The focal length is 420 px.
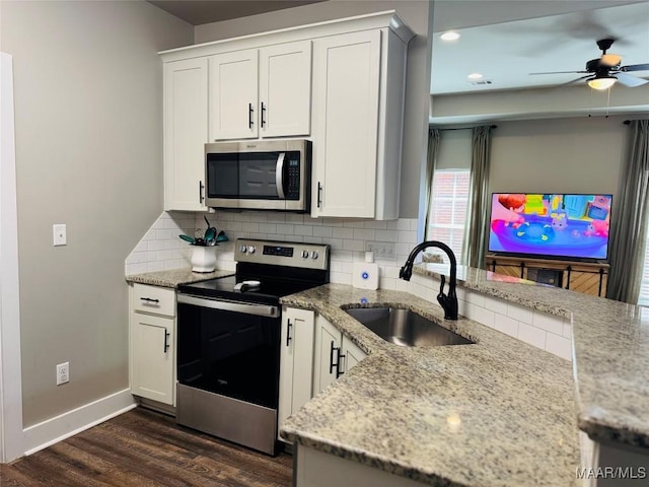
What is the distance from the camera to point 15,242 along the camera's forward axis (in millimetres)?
2227

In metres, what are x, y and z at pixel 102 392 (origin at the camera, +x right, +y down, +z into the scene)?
(-1.44, 0.96, 2.74)

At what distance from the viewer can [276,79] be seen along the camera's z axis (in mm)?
2633

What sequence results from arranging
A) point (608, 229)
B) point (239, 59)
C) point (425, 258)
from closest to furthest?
point (239, 59), point (425, 258), point (608, 229)

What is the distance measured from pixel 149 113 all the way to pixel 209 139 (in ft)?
1.61

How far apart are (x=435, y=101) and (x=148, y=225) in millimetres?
4812

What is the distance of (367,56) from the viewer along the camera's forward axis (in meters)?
2.38

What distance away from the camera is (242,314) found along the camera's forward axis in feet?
8.00

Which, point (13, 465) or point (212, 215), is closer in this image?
point (13, 465)

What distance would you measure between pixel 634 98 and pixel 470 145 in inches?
83.0

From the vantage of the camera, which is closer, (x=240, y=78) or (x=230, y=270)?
(x=240, y=78)

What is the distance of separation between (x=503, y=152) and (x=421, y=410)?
628 cm

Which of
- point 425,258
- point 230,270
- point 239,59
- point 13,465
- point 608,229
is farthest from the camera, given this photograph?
point 608,229

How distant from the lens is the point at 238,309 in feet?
7.98

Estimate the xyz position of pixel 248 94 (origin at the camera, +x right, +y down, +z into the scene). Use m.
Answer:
(-0.49, -0.96, 2.72)

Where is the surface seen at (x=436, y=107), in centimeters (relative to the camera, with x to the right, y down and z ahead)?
(166, -203, 629)

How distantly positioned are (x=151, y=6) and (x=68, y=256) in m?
1.79

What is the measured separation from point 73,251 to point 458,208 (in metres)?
5.59

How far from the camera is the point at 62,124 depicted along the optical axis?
242 cm

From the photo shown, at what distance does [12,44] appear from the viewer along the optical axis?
2.17 m

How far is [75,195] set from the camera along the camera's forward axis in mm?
2516

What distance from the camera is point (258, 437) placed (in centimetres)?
240
